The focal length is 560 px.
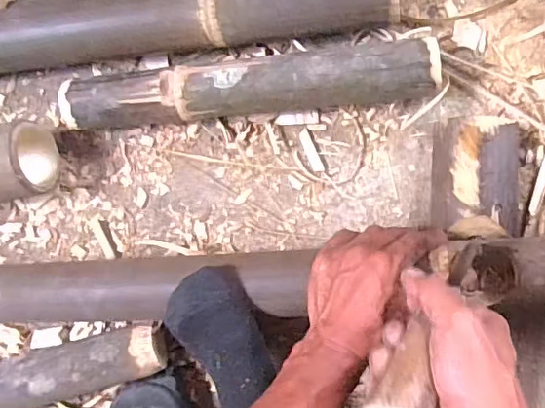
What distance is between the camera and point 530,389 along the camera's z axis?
1.770ft

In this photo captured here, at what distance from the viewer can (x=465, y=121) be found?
0.503 metres

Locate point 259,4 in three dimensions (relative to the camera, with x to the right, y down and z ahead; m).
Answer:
(-0.011, -0.186, 0.518)

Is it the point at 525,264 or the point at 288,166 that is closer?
the point at 525,264

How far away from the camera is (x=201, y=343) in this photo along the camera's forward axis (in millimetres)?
506

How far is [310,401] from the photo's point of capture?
15.55 inches

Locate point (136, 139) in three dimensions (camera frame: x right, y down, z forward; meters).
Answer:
(-0.147, -0.070, 0.612)

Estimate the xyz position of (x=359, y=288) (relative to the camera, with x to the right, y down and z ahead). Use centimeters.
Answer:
(6.8, 6.6, 43.7)

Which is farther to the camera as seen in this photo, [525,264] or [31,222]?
[31,222]

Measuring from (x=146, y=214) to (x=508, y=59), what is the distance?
407 mm

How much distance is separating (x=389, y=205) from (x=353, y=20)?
186 millimetres

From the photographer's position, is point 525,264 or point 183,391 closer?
point 525,264

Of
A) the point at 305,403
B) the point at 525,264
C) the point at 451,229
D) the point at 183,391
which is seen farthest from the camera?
the point at 183,391

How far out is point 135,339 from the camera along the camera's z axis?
1.837ft

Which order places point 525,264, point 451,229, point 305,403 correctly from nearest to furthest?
point 305,403, point 525,264, point 451,229

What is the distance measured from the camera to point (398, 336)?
0.379 meters

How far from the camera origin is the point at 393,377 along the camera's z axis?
13.72 inches

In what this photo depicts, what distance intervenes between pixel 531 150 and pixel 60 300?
481 millimetres

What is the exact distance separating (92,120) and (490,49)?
40.7cm

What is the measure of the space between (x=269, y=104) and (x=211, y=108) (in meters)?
0.058

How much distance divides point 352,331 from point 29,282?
321mm

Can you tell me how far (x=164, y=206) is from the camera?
24.00 inches

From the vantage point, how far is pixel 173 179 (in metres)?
0.608
